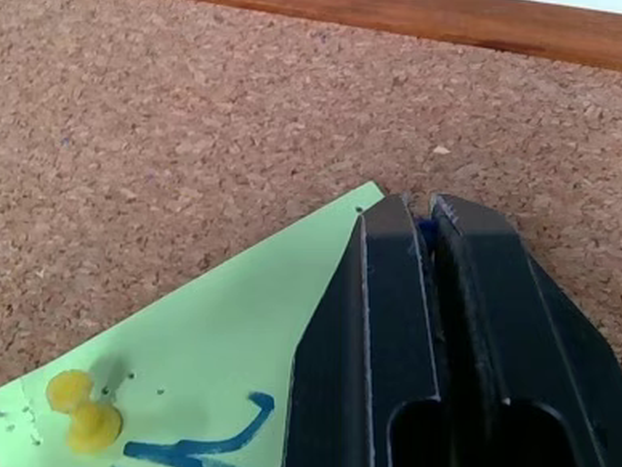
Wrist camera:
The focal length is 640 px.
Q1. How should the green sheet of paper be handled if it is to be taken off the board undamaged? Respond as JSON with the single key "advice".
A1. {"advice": "Remove whatever fastens the paper first, then lift it gently by an edge without pulling, so that it does not tear or crease."}

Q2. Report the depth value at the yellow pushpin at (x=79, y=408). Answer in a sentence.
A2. As far as I can tell, the yellow pushpin at (x=79, y=408) is 9.7cm from the camera.

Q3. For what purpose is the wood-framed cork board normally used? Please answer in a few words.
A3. Displaying pinned notes and papers

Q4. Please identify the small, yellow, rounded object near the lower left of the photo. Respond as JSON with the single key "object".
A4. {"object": "pushpin"}

